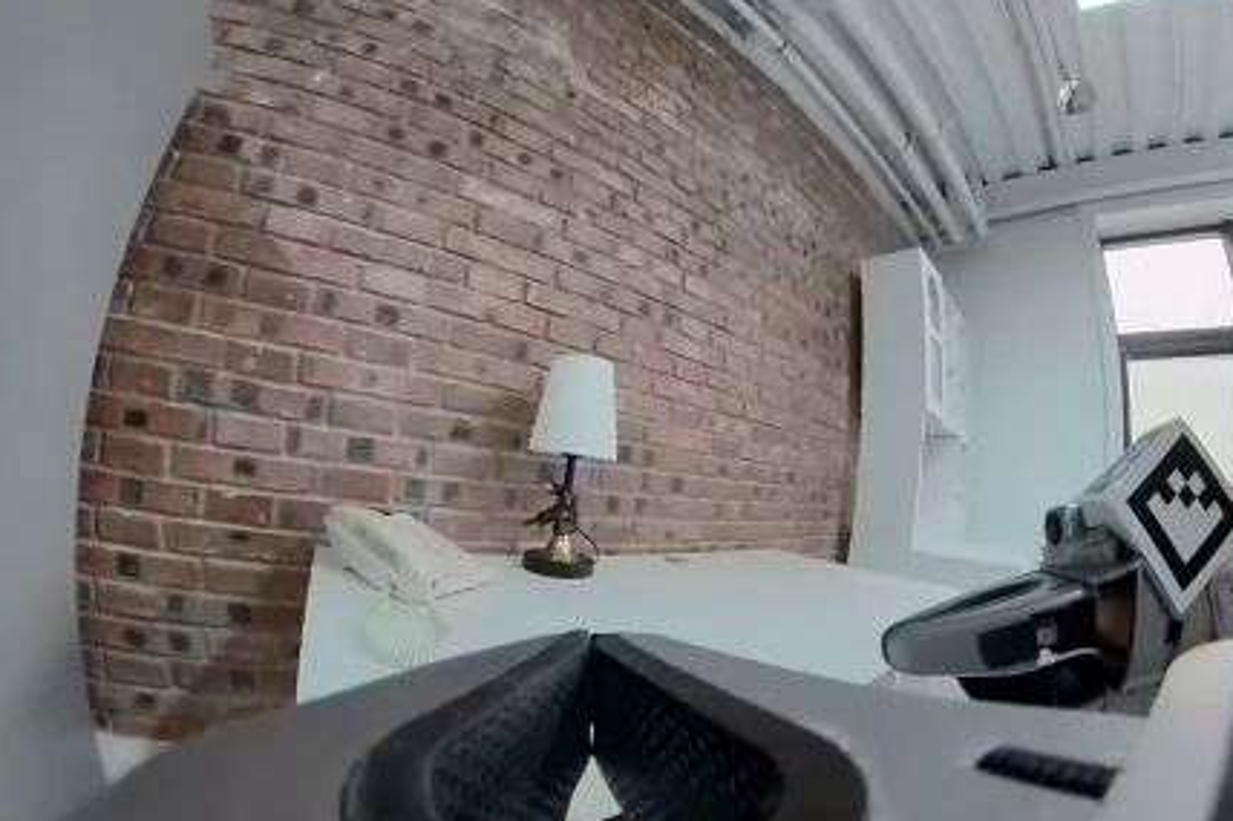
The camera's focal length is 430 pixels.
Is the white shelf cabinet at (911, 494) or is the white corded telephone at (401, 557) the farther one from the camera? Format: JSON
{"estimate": "white shelf cabinet"}

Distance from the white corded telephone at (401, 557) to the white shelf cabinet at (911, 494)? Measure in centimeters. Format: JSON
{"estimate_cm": 160.2}

